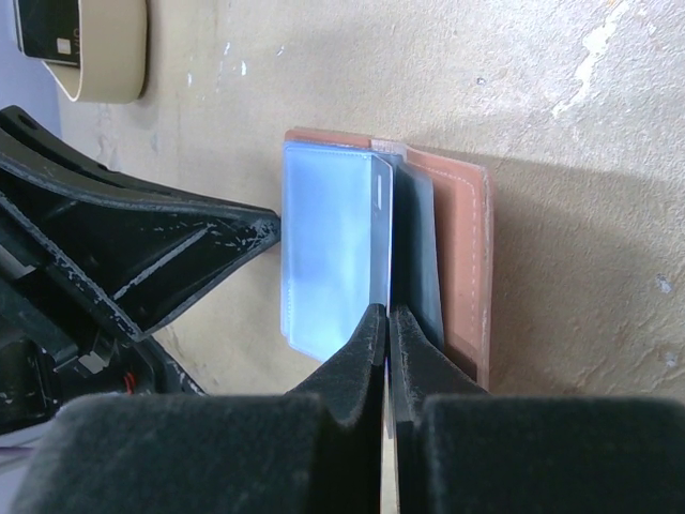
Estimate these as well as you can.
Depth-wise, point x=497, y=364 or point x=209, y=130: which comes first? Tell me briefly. Pretty sure it's point x=497, y=364.
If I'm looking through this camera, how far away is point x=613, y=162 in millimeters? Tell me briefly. I'd say 113 mm.
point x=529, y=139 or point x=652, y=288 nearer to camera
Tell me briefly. It's point x=652, y=288.
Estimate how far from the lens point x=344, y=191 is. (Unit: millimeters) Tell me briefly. About 185 mm from the camera.
